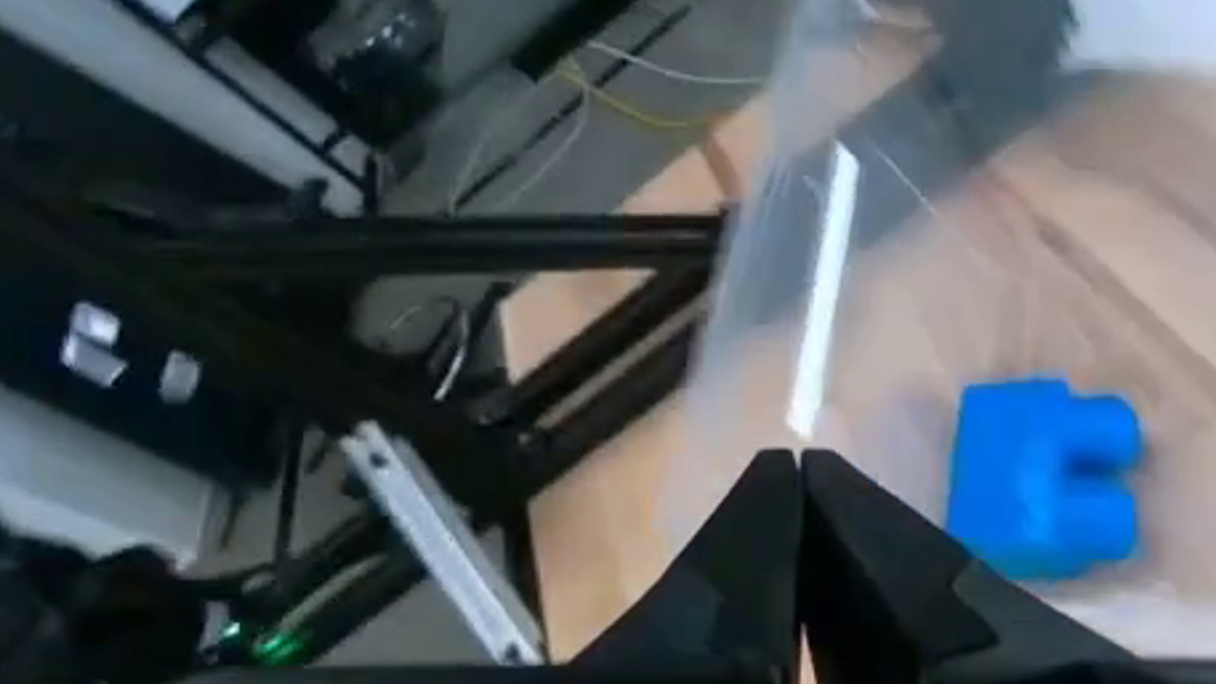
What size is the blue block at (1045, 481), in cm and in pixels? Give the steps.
Real span: about 7.0 cm
Opposite edges: (1040, 577), (1051, 378)
Span in the image = sqrt((1051 - 1040)^2 + (577 - 378)^2) = 199 px
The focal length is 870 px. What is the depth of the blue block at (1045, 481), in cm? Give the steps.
Distance = focal length * real span / span in the image = 870 * 7.0 / 199 = 30.6 cm
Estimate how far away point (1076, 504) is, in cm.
28.9
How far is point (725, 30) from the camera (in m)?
2.370
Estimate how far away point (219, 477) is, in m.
2.452
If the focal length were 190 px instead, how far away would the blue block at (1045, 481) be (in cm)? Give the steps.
Distance = focal length * real span / span in the image = 190 * 7.0 / 199 = 6.7 cm
